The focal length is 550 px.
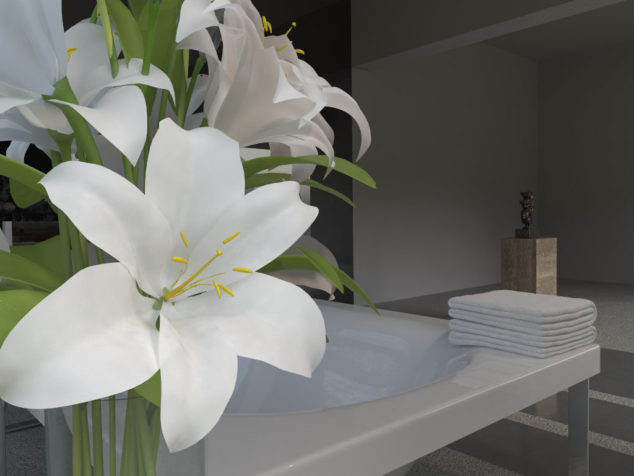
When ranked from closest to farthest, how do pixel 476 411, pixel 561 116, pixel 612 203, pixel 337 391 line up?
pixel 476 411
pixel 337 391
pixel 612 203
pixel 561 116

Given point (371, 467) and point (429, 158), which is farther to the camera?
point (429, 158)

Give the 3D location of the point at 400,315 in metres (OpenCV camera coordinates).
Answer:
(0.32, 0.32, 2.08)

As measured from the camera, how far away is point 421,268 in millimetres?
6032

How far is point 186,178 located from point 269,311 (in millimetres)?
107

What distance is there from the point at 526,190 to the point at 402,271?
110 inches

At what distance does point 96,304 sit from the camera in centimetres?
30

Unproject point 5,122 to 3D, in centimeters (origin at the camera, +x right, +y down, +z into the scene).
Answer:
(-25, -9, 44)

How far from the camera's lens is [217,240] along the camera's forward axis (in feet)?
1.24

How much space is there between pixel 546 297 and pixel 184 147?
1532 mm

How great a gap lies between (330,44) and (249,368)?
356cm

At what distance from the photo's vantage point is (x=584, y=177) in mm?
7231

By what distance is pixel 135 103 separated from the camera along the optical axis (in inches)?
15.2

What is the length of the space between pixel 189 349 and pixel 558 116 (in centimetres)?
806

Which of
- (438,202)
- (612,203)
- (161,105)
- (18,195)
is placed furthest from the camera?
(612,203)

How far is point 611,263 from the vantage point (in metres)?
7.01

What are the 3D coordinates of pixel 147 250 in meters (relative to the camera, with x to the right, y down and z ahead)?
(-0.11, 0.01, 0.36)

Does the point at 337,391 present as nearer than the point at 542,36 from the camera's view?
Yes

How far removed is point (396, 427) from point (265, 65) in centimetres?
79

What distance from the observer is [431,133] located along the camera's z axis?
6113 mm

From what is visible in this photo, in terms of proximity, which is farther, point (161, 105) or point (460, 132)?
point (460, 132)

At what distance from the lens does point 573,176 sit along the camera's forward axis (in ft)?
24.1

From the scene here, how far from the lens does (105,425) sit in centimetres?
43
